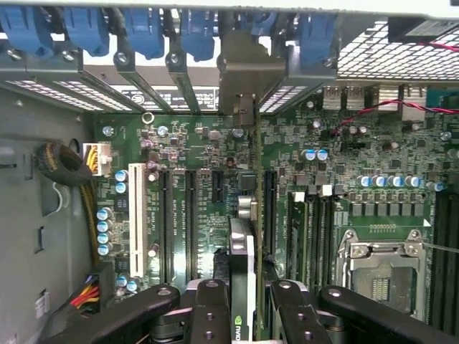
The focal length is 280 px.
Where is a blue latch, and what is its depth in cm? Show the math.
Location: (143, 32)
Edge pixels: (127, 35), (161, 29)
Size in pixels = √((161 − 127)² + (35 − 29)²) = 35 px
True size ≈ 1.2 cm
Distance from the camera = focal length × true size / size in pixels = 280 × 1.2 / 35 = 9.6 cm
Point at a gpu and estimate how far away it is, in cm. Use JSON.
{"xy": [242, 261], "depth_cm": 13.5}
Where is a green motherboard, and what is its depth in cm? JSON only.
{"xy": [186, 143], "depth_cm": 22.1}
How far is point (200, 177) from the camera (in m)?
0.22
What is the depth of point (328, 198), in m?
0.22
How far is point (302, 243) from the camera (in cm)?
22.8
